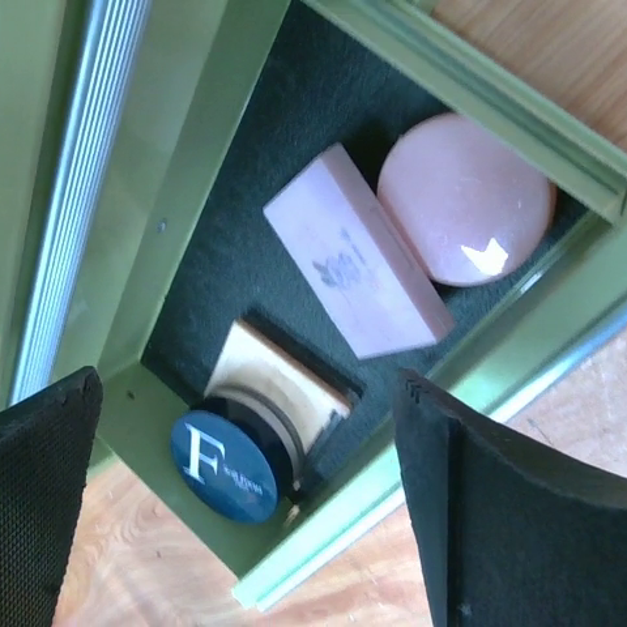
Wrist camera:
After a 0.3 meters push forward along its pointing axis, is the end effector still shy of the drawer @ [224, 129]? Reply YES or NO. NO
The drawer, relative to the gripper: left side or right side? left
